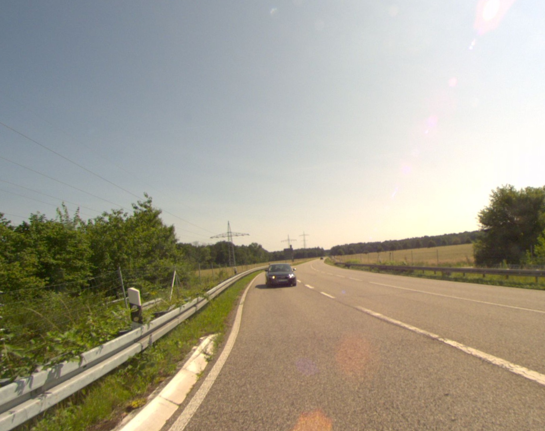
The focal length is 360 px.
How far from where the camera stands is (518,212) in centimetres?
2509

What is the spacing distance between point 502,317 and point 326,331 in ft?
15.9

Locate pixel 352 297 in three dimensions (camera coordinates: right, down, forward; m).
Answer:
(3.55, 3.57, 15.37)

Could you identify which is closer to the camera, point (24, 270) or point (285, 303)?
point (24, 270)

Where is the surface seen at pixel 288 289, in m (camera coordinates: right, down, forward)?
(1.07, 4.26, 21.06)

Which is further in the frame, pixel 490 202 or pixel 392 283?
pixel 490 202

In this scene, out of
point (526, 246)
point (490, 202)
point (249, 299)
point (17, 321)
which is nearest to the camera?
point (17, 321)

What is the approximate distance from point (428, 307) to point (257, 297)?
864 cm

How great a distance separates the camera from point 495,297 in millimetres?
12421

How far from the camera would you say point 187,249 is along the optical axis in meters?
27.1

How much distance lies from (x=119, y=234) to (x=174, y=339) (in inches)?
592

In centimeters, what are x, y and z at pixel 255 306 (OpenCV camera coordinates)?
(-54, 341, 1387)

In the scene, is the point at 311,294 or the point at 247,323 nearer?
the point at 247,323

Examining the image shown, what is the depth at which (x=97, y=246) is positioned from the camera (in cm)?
1927

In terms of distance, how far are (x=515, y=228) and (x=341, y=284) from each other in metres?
15.4

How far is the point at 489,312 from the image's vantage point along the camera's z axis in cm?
934

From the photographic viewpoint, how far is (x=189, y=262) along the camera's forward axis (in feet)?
83.7

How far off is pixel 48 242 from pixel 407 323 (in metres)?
11.6

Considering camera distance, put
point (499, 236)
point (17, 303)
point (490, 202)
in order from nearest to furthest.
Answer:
point (17, 303), point (499, 236), point (490, 202)

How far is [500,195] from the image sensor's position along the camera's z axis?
28776 mm

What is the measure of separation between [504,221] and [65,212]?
29.9m

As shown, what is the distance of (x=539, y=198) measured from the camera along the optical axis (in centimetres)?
2510

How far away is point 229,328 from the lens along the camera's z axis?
9.46 m
